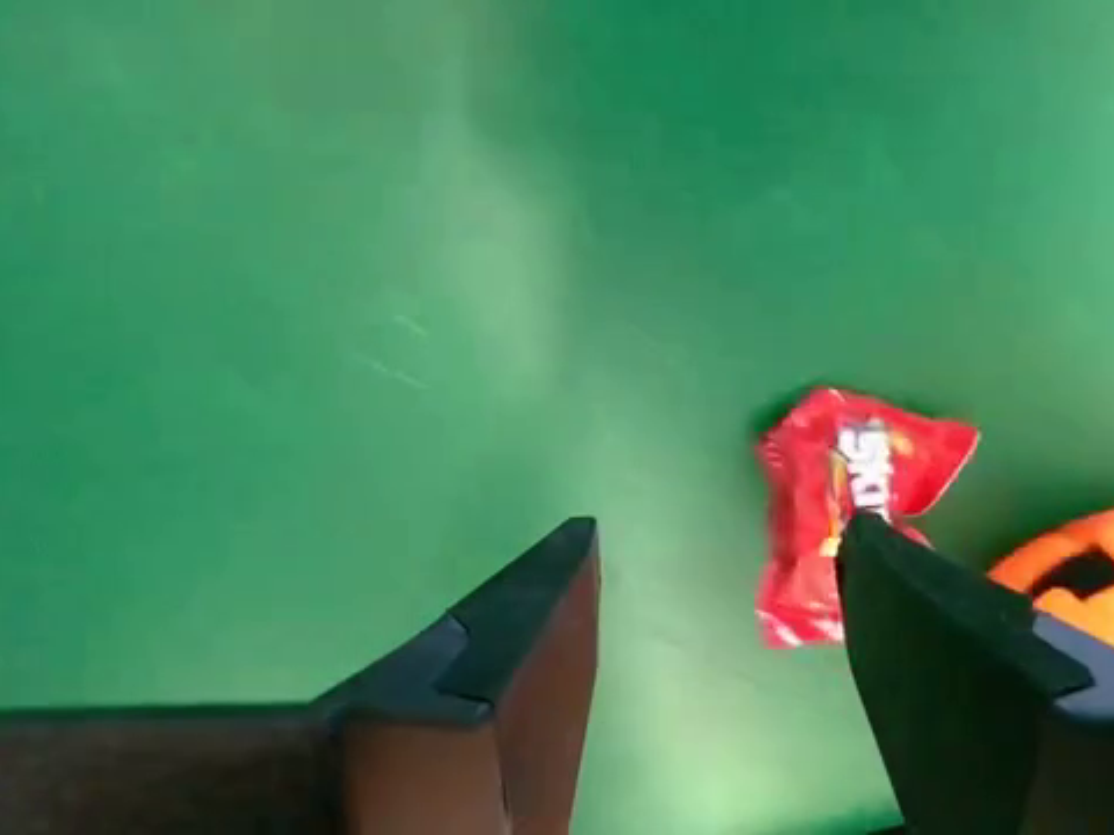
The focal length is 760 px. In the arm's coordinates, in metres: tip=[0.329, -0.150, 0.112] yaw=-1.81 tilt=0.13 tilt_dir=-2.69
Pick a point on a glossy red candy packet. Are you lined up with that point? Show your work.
Glossy red candy packet: at (857, 455)
Going straight down, the gripper lands at: (661, 304)
Offset right in the image ≈ 0.056 m
Offset up in the image ≈ -0.042 m
Image right, in the arm's axes = (cos(yaw), sin(yaw)) = (cos(-1.81), sin(-1.81)) = (-0.237, -0.972)
Image up, in the arm's axes = (-sin(yaw), cos(yaw)) = (0.972, -0.237)
Move = offset right × image right + offset up × image up = 0.056 × (-0.237, -0.972) + (-0.042) × (0.972, -0.237) = (-0.054, -0.044) m
New position = tip + move = (0.329, -0.150) + (-0.054, -0.044) = (0.275, -0.194) m
Length of the move = √((-0.054)² + (-0.044)²) = 0.070 m
Lined up (within 0.02 m)? 0.070 ≥ 0.02, so no
